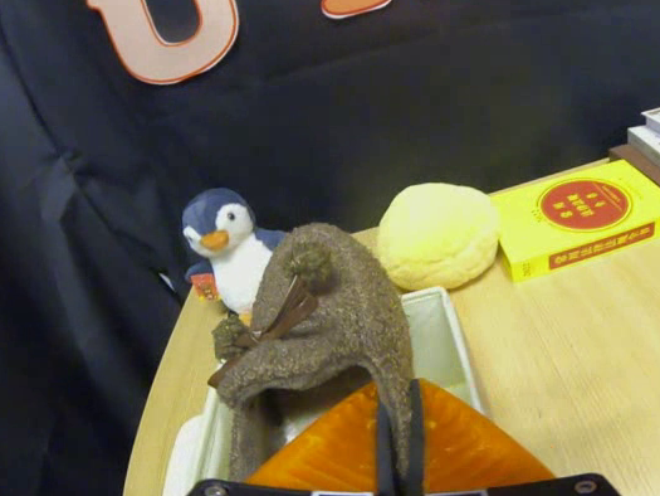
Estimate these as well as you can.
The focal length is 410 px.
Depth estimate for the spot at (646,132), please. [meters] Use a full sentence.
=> From the look of it, the spot at (646,132) is 0.517 meters from the camera.
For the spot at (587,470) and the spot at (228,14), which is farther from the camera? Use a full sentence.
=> Depth comparison of the spot at (587,470) and the spot at (228,14): the farther is the spot at (228,14).
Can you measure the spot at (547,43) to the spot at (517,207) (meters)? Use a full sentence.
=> Taking depth into account, the spot at (547,43) and the spot at (517,207) are 0.344 meters apart.
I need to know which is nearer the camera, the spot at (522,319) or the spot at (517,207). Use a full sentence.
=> Of the spot at (522,319) and the spot at (517,207), the lower depth value goes to the spot at (522,319).
